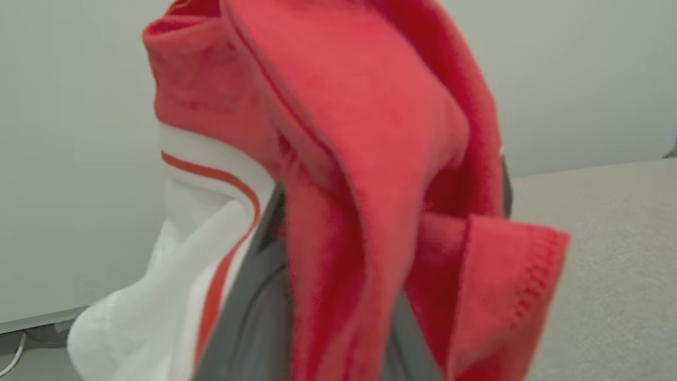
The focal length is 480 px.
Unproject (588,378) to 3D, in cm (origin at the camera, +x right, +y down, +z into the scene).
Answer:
(15.8, 11.9, 31.6)

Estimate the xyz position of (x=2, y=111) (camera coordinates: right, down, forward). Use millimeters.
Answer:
(-467, -108, 633)

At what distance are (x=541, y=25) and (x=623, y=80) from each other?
29.7cm

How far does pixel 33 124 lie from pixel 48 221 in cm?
15.6

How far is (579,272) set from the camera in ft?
1.379

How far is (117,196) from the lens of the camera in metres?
0.748

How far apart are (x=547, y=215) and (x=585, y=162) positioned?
2.363 ft

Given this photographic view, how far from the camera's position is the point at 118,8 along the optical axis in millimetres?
636

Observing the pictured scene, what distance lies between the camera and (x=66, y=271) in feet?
2.515

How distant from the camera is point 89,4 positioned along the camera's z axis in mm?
621

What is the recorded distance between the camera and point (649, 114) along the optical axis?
1156 millimetres

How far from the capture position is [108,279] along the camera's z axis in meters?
0.799

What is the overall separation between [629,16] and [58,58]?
1.086m

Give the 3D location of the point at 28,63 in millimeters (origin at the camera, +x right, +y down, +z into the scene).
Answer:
(-425, -174, 622)

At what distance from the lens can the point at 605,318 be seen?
368mm

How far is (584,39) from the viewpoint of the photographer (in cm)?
97.8
